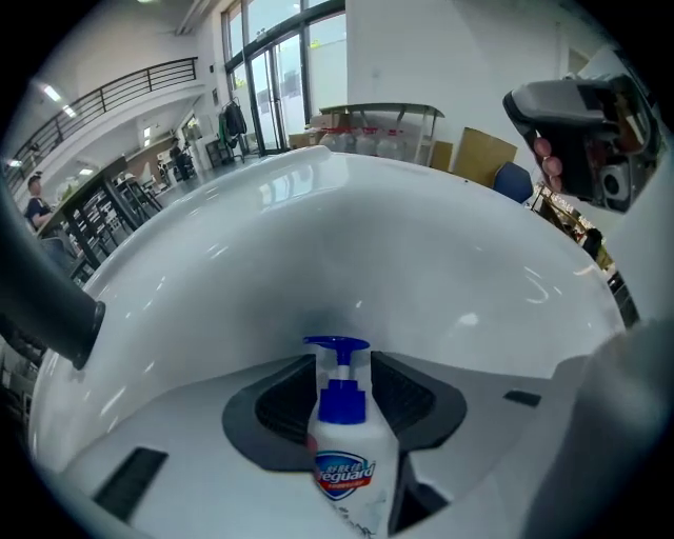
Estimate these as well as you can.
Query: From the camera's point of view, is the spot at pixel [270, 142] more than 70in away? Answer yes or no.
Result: yes
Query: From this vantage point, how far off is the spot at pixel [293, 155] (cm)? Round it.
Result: 15cm
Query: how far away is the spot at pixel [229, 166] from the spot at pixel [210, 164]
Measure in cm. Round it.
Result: 149cm
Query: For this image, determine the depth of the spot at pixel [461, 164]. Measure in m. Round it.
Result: 1.27m
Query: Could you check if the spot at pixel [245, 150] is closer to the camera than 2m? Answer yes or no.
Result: no
